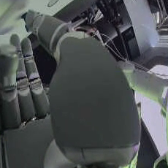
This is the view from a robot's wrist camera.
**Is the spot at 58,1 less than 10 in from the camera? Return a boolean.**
true

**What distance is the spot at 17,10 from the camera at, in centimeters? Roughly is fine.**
8 cm

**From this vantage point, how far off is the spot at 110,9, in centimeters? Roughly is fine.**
52 cm

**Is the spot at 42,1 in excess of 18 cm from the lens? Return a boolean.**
false

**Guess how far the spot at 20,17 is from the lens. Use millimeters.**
96 mm

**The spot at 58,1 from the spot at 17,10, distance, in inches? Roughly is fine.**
4 in

